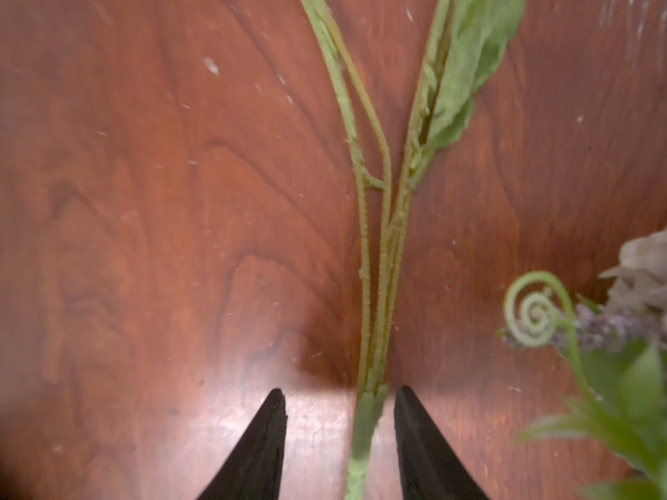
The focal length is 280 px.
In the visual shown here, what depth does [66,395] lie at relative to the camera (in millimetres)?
120

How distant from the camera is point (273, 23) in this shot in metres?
0.100

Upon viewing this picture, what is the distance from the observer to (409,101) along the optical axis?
0.100m

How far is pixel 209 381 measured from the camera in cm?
11.6

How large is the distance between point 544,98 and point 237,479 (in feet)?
0.461

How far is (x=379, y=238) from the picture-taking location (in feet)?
0.342

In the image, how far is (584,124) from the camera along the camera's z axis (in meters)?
0.097

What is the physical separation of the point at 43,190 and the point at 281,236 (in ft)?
0.306

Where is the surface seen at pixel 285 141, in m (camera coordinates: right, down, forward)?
(-0.018, -0.038, 0.104)

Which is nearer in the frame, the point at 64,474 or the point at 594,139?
the point at 594,139

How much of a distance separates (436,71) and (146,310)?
0.136 meters

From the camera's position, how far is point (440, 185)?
10.3 centimetres

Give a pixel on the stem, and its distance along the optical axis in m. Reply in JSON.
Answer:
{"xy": [381, 303], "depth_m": 0.105}

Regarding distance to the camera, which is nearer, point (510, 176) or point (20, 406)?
point (510, 176)

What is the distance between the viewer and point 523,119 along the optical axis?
0.323ft

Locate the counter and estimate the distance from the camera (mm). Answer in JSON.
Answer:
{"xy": [130, 216], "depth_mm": 111}

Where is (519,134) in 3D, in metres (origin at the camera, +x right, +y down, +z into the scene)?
(0.068, -0.039, 0.099)

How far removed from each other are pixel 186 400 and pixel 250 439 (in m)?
0.061
